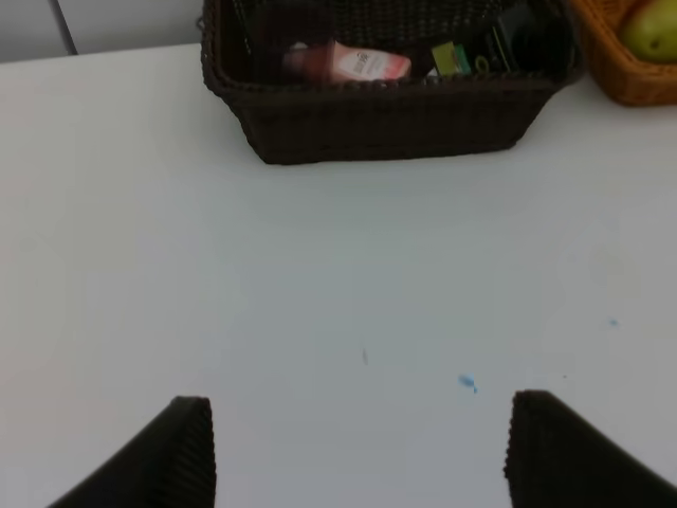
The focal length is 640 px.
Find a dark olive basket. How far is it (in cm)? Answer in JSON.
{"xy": [386, 115], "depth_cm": 50.3}
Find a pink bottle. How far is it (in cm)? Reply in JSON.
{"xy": [345, 62], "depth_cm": 58.0}
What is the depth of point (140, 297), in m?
0.483
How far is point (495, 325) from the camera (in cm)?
47.5
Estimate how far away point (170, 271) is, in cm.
49.6
